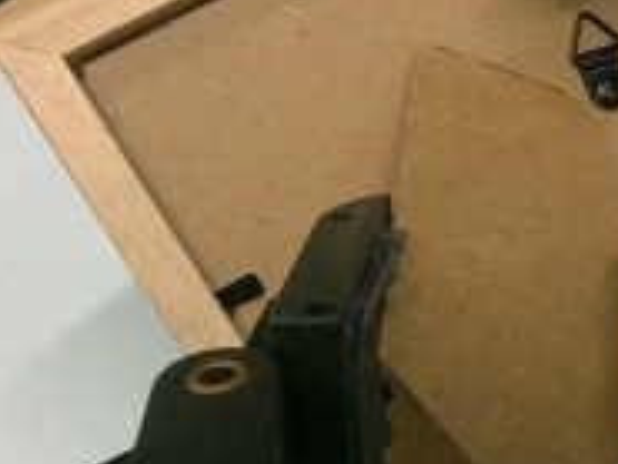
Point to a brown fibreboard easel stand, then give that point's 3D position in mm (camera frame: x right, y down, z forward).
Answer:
(509, 335), at (24, 13, 86)

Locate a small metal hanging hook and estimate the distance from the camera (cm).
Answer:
[602,48], 13.3 cm

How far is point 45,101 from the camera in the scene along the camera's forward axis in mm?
112

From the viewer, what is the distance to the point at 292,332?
72 mm

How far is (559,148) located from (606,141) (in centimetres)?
2.6

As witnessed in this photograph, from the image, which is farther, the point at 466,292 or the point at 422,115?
the point at 422,115

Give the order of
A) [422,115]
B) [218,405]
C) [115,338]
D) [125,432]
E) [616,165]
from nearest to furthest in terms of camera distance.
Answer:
[218,405] → [422,115] → [616,165] → [125,432] → [115,338]

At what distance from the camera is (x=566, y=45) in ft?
0.438

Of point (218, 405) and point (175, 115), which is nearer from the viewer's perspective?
point (218, 405)

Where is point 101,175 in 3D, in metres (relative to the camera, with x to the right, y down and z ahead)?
(-0.029, -0.008, 0.111)

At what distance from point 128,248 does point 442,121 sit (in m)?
0.049

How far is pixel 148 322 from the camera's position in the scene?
22.8cm

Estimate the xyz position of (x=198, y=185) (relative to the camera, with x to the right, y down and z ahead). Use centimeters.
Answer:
(-1.6, -0.7, 11.9)

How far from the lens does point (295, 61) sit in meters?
0.124

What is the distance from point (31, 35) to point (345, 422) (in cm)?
7.5

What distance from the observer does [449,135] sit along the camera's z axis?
0.107 metres

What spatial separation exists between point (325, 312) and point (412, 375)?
16 millimetres

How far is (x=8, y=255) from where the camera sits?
0.271m

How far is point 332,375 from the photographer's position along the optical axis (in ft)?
0.235
